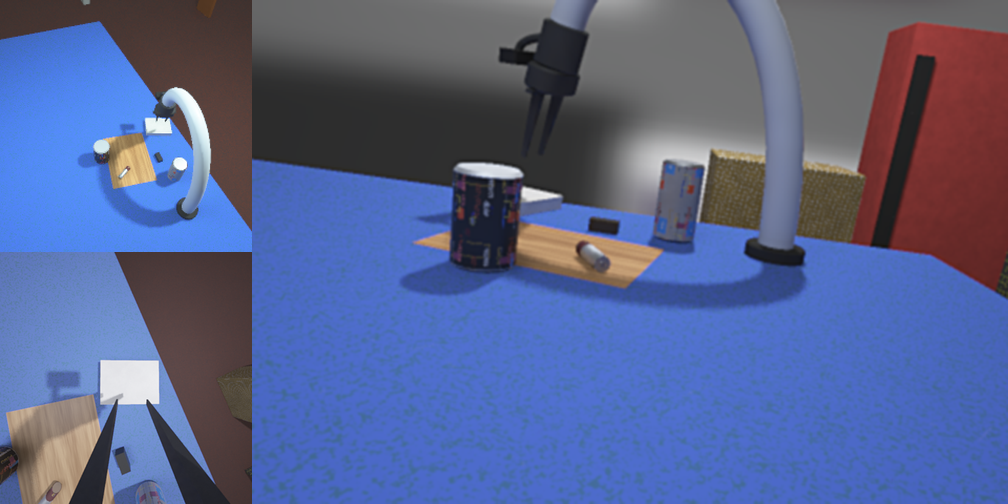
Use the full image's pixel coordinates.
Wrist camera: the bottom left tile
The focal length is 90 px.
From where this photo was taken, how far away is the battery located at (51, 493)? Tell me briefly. 7.7 inches from the camera.
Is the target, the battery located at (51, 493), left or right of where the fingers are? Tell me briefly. Left!
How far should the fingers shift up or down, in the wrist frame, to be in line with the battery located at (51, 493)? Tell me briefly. You need 8.7 inches down.
